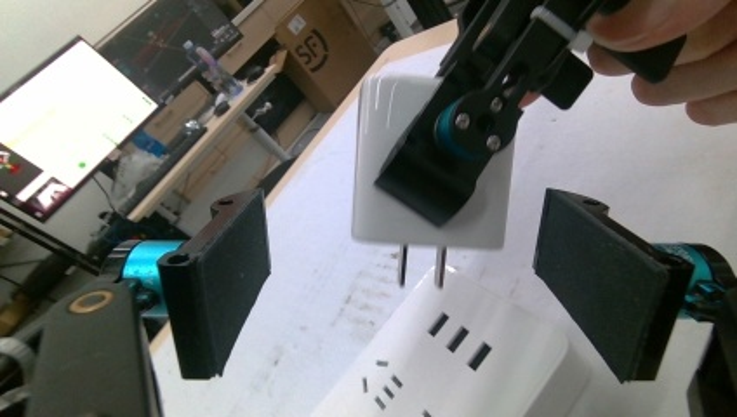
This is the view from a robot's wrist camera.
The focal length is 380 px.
- the white power strip at x=461, y=357 depth from viewpoint: 17.2 centimeters
- the surface at x=73, y=119 distance from viewpoint: 138.5 centimeters
- camera range to the surface at x=126, y=164: 156.0 centimeters
- the surface at x=576, y=317 depth (from camera): 9.0 centimeters
